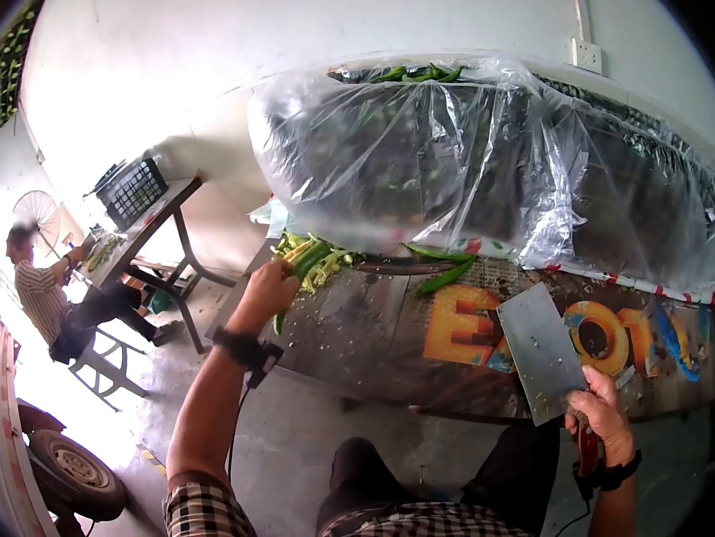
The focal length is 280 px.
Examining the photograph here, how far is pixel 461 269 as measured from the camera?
1.460 ft

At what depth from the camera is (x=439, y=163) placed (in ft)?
1.210

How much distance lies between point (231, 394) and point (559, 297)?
1.664ft

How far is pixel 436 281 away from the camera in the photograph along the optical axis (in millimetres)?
441

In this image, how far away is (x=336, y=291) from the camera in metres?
0.467

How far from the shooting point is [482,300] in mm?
404

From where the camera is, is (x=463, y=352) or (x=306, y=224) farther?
(x=306, y=224)

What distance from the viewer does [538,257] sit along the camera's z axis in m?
0.368

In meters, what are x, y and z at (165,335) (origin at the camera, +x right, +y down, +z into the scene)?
(-1.229, 0.422, 1.412)

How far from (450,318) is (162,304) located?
1.827 meters

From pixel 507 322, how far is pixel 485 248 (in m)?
0.152

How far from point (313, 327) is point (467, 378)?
0.246m

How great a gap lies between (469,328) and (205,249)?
1651mm

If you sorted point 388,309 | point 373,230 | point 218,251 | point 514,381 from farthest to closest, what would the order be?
point 218,251 → point 373,230 → point 388,309 → point 514,381

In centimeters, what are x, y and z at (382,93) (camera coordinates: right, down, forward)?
(3.9, -25.4, 34.0)

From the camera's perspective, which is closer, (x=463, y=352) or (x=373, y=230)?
(x=463, y=352)

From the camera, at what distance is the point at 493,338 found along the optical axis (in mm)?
357

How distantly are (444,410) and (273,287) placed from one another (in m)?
0.275

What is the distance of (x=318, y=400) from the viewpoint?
106.1 centimetres

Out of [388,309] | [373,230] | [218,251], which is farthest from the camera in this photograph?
[218,251]

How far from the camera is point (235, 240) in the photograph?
1449 mm

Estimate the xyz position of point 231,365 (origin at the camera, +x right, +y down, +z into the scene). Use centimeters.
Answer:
(-14.1, 10.9, 27.3)
